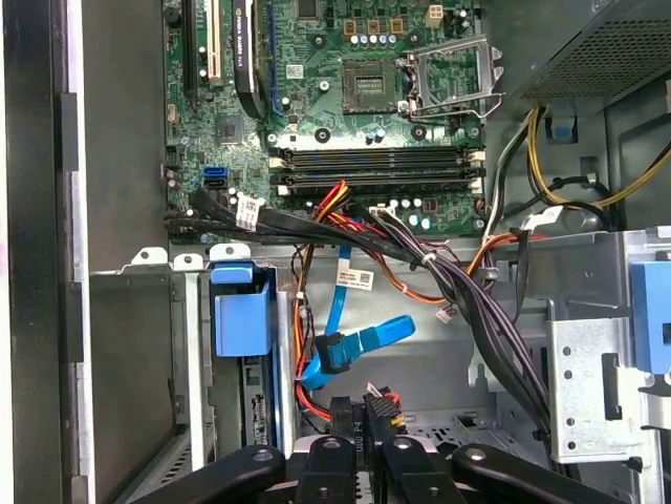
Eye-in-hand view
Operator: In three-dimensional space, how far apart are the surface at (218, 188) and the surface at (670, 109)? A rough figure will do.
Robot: approximately 0.31 m
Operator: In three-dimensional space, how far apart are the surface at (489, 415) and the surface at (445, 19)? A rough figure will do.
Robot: approximately 0.32 m
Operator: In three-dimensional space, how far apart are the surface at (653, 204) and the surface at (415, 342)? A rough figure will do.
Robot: approximately 0.20 m
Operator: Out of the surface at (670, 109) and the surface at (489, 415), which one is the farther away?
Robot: the surface at (489, 415)
